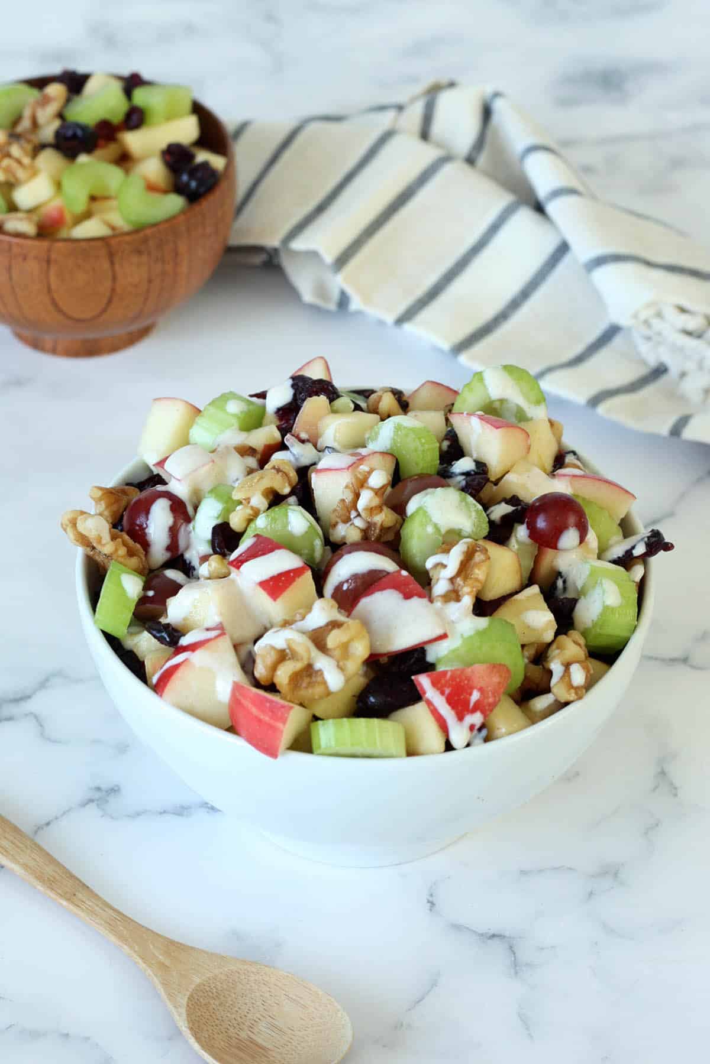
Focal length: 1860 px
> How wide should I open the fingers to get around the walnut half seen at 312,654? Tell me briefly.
Probably around 0.035 m.
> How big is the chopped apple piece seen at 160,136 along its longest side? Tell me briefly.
Approximately 0.035 m.
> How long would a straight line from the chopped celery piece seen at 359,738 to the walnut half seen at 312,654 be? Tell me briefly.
Straight line: 0.028 m.
